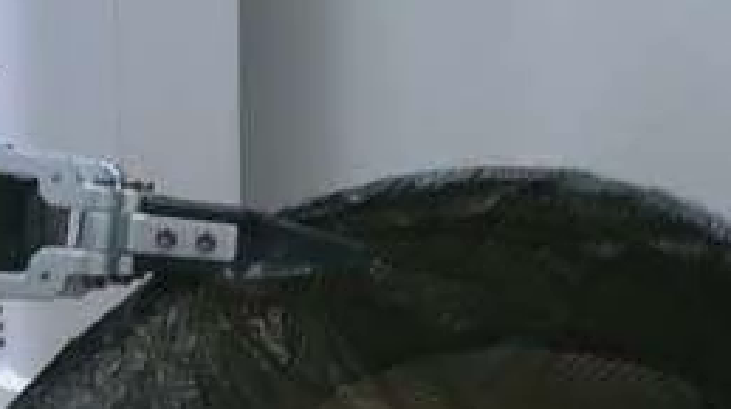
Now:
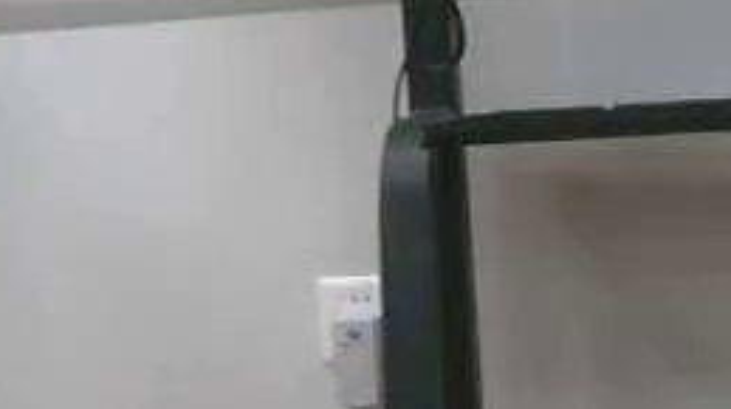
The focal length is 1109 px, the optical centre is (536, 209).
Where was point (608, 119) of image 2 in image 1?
out of view
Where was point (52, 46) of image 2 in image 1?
out of view
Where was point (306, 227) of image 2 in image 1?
out of view
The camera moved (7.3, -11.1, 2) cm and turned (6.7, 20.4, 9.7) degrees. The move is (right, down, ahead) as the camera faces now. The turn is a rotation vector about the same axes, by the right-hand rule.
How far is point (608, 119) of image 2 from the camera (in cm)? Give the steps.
In image 1: out of view, so can't triangulate
Depth: about 73.8 cm
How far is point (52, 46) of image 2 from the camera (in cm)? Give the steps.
In image 1: out of view, so can't triangulate
Depth: about 107.2 cm
